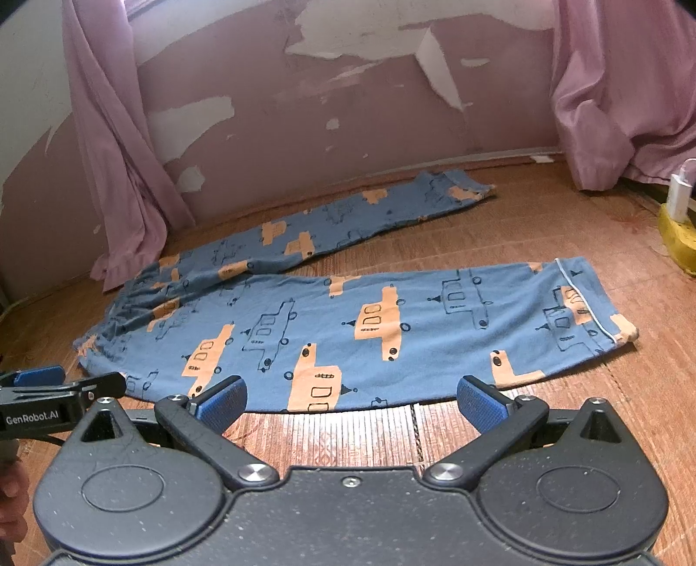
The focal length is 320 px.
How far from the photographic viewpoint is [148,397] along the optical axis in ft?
0.886

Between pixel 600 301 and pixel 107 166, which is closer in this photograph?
pixel 600 301

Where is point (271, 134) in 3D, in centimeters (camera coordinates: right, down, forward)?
(-18.7, -36.7, 63.9)

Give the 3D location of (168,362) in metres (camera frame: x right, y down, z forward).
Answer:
(-0.207, 0.066, 0.314)

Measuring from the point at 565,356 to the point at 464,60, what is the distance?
0.681 m

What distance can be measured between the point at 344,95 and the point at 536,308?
595mm

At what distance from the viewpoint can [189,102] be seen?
57.2 centimetres

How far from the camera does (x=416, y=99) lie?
610mm

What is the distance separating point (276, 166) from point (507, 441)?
0.736m

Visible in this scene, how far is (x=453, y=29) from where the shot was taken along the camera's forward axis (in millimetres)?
509

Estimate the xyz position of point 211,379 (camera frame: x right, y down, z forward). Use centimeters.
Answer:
(-13.6, 7.3, 27.9)

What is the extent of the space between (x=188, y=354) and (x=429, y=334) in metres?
0.249

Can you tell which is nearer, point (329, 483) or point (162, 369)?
point (329, 483)

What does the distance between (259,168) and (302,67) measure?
251 mm

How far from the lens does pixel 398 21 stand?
50.3 centimetres

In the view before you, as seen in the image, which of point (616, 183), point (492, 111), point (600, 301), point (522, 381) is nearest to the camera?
point (522, 381)

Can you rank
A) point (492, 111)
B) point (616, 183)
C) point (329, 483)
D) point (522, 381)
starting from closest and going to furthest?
1. point (329, 483)
2. point (522, 381)
3. point (616, 183)
4. point (492, 111)

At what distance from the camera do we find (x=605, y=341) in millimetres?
194

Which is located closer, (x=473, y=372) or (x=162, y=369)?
(x=473, y=372)

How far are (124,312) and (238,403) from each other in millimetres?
453

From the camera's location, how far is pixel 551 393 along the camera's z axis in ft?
0.614

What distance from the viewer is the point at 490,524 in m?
0.042

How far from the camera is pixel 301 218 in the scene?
1.817 feet
